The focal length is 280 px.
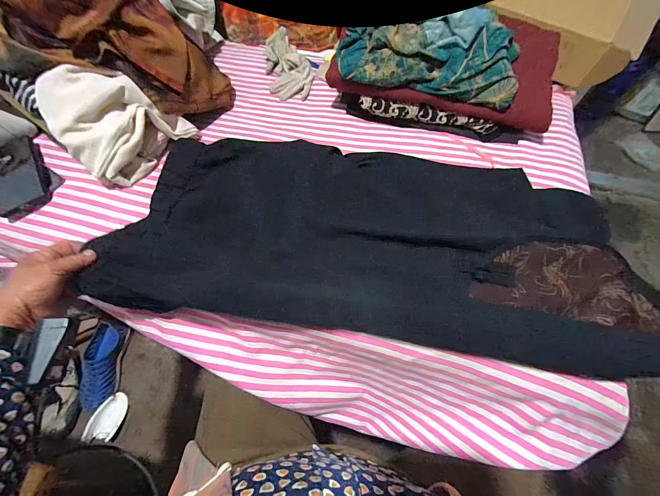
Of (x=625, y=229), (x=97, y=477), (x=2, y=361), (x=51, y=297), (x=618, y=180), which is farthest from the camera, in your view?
(x=618, y=180)

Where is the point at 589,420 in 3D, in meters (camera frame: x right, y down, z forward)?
(0.328, 0.218, 0.355)

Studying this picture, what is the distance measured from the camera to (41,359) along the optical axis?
11.76 inches

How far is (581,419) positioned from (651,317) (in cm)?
17.1

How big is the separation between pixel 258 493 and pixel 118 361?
899 millimetres

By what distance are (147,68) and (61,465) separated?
3.177 ft

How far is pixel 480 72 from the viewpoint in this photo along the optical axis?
47.6 centimetres

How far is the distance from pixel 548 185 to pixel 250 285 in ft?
1.643

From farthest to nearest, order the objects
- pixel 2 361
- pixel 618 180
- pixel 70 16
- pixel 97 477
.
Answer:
pixel 618 180, pixel 97 477, pixel 70 16, pixel 2 361

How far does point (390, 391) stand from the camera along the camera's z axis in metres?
0.429

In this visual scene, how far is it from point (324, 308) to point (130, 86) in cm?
46.5

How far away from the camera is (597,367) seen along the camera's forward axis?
351mm

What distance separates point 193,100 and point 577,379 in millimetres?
728

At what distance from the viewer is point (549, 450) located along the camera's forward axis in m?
0.366

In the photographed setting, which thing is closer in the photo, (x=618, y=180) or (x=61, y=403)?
(x=61, y=403)

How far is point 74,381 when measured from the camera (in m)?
0.832

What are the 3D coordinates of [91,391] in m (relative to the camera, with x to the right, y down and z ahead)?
(-0.695, 0.418, 0.821)

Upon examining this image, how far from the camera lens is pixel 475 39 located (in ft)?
1.592

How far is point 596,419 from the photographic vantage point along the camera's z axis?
35.3cm

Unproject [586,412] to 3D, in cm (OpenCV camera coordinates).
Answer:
(31.8, 20.5, 35.0)

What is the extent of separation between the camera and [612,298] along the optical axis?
363mm

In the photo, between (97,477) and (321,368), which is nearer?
(321,368)

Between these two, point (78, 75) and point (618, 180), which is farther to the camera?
point (618, 180)
